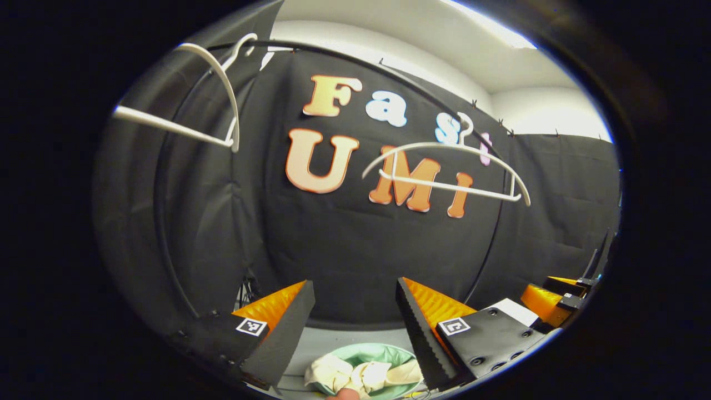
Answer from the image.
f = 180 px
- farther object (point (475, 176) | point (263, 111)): Point (475, 176)
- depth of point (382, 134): 852 millimetres
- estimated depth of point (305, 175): 831 millimetres
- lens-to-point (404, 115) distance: 827 millimetres
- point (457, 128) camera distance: 836 millimetres
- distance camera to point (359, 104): 810 millimetres
